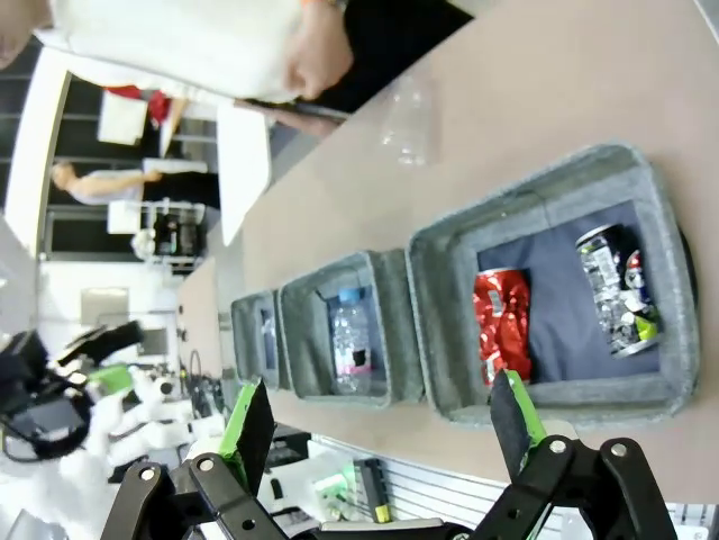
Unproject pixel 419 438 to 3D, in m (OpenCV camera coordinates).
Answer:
(0.092, 0.232, 0.574)

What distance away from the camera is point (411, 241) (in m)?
0.459

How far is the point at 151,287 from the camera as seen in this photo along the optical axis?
585.4 centimetres

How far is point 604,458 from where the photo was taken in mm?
85

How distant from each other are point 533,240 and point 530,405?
13.53 inches

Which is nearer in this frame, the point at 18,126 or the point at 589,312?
the point at 589,312

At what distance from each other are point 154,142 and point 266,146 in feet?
18.939

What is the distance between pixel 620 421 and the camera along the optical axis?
0.268 meters

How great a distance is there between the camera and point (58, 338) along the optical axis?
4.799 m

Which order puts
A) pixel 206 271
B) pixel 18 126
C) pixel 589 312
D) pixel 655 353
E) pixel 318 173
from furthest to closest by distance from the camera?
pixel 18 126, pixel 206 271, pixel 318 173, pixel 589 312, pixel 655 353

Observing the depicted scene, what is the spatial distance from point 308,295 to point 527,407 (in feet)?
2.279

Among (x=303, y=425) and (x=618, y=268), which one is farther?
(x=303, y=425)

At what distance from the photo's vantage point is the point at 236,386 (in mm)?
1925

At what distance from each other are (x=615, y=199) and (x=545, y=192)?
0.230ft

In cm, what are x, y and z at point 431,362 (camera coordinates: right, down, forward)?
(8.3, 9.1, 44.9)

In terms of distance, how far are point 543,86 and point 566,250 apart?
0.190 meters

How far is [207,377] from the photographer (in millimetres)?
2109

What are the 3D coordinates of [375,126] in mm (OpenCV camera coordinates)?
(31, -260, 660)

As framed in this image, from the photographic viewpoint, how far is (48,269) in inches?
193.21

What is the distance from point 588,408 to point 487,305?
15.3 centimetres

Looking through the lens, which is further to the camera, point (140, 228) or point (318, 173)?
point (140, 228)

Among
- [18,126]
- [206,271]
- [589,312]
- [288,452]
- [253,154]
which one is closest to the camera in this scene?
[589,312]

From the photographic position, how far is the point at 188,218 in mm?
5020
